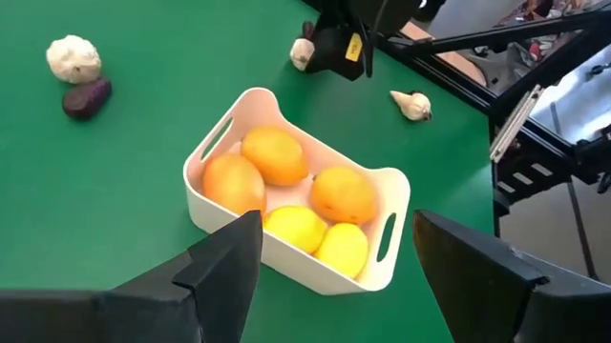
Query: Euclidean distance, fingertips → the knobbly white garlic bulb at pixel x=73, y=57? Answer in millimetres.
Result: 330 millimetres.
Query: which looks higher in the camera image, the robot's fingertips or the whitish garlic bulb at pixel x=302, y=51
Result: The whitish garlic bulb at pixel x=302, y=51.
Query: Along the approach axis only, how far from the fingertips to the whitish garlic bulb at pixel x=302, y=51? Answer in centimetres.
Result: 37.9 centimetres.
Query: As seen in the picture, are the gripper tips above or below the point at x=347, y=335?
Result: Above.
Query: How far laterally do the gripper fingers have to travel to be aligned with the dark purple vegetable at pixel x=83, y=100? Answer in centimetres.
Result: 22.8 centimetres left.
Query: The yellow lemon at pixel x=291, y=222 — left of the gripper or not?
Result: Yes.
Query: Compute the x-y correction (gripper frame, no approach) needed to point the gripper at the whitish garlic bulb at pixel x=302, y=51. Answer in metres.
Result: 0.020 metres left / 0.070 metres up.
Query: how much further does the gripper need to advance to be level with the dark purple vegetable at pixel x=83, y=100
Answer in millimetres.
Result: 205 millimetres.
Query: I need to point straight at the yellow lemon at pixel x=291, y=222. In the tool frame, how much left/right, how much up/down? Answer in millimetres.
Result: 26 millimetres left / 83 millimetres down.
